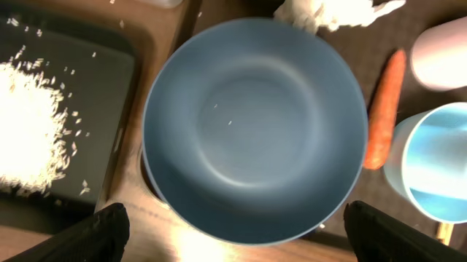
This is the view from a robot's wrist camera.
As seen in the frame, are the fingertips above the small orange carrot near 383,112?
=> no
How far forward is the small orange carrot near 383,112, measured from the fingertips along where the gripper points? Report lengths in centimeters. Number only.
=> 16.0
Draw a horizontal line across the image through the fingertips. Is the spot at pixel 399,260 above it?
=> no
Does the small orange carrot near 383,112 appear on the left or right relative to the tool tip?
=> right
